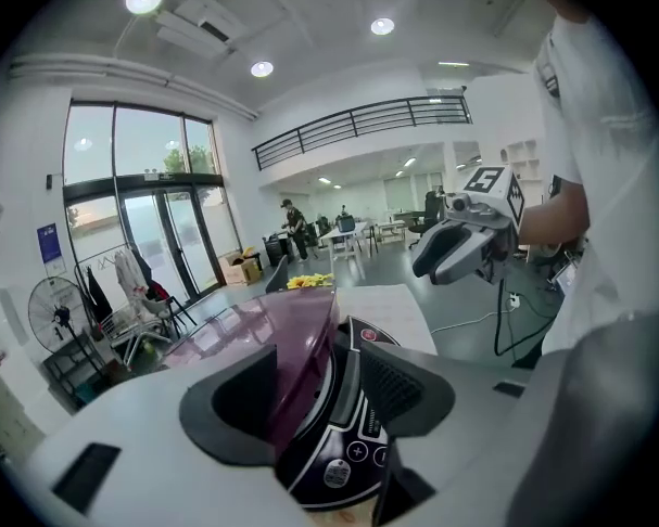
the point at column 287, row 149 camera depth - 4.17 metres
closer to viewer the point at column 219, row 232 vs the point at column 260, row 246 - the point at column 219, row 232
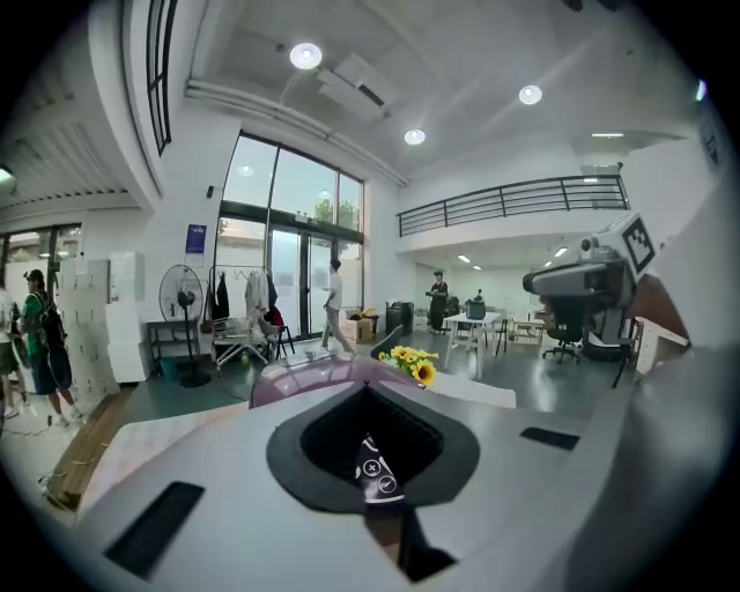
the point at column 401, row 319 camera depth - 4.35 metres
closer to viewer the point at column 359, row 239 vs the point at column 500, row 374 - the point at column 500, row 374
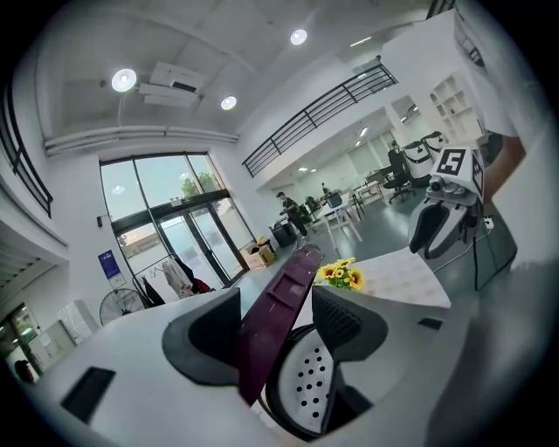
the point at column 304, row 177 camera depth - 6.64 metres
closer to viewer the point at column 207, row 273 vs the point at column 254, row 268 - the point at column 207, row 273
